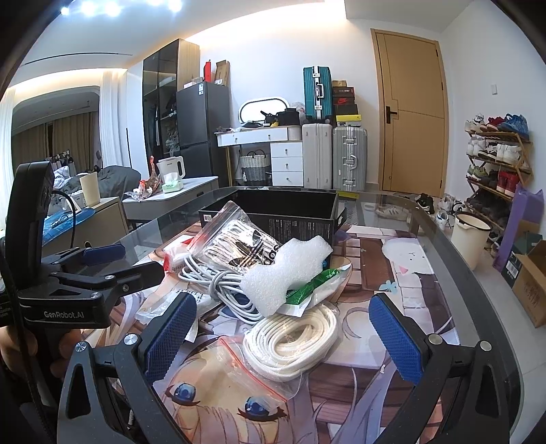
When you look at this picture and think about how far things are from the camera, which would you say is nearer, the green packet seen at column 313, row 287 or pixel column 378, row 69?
the green packet seen at column 313, row 287
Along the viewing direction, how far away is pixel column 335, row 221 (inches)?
9.2 in
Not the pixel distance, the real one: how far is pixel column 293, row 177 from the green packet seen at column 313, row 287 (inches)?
82.7 in
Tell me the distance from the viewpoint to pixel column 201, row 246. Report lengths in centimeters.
22.3 cm
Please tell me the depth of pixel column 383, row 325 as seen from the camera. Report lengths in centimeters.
8.9 cm
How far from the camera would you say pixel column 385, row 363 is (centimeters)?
13.5 cm
